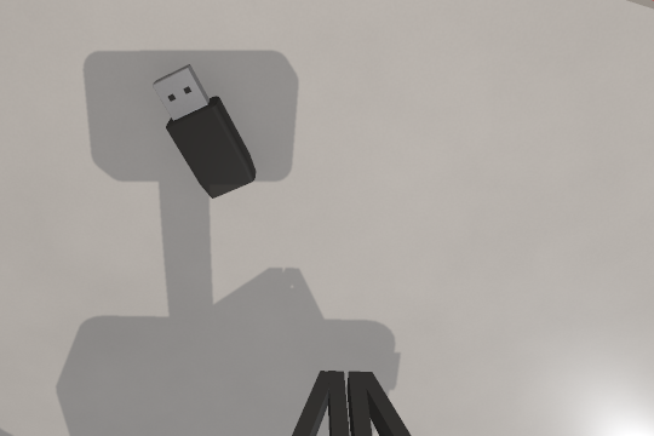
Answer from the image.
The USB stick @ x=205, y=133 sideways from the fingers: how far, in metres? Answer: 0.038 m left
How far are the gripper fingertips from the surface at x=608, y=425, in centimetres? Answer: roughly 19.3 cm
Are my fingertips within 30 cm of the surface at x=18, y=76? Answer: yes
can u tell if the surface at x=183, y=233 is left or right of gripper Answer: left
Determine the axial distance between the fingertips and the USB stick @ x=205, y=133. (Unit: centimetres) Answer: roughly 7.5 cm
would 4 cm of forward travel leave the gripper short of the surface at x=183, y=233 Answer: yes
